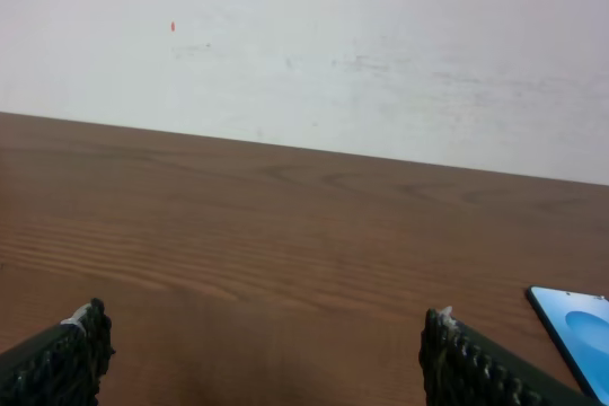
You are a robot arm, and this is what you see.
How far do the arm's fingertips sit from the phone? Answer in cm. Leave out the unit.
36.9

